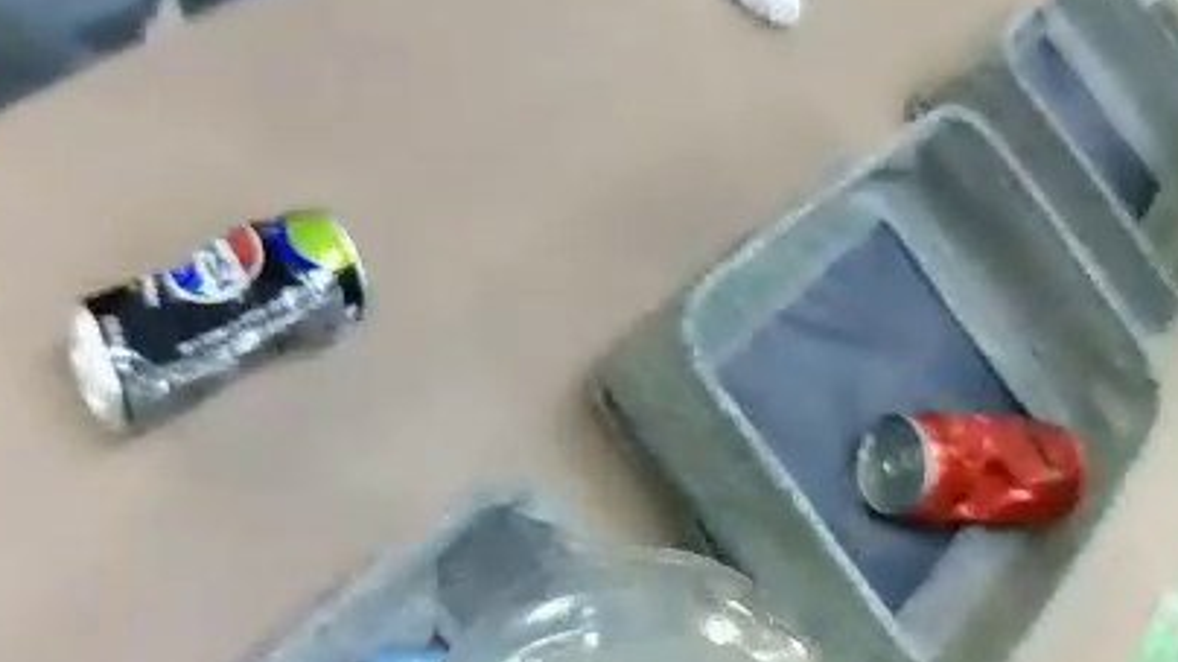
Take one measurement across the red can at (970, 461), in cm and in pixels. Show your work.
Physical size ≈ 6.1 cm
Edges: (970, 415), (970, 523)
Apparent size = 523 - 415 = 108 px
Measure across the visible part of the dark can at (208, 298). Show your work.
Physical size ≈ 5.2 cm
Edges: (190, 258), (241, 370)
Apparent size = sqrt((241 - 190)^2 + (370 - 258)^2) = 123 px
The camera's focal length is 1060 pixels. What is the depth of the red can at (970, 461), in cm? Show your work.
Distance from the camera = focal length * physical size / apparent size = 1060 * 6.1 / 108 = 59.9 cm
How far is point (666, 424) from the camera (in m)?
0.494
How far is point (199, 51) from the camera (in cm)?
51.4
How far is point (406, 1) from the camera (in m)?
0.595
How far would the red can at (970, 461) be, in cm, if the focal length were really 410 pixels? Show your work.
Distance from the camera = focal length * physical size / apparent size = 410 * 6.1 / 108 = 23.2 cm
